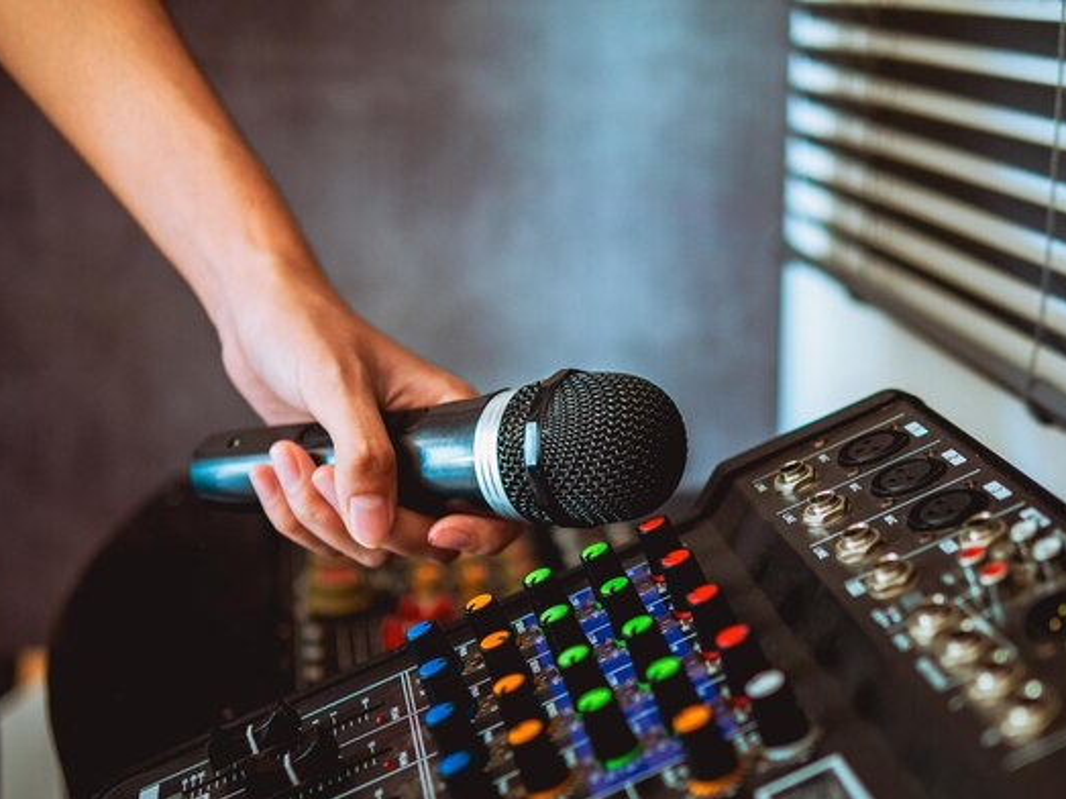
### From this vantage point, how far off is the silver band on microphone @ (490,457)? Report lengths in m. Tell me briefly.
0.603 meters, roughly.

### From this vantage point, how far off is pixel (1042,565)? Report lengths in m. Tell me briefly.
0.490 meters, roughly.

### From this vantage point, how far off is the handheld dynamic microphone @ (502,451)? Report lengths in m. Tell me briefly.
0.599 meters, roughly.

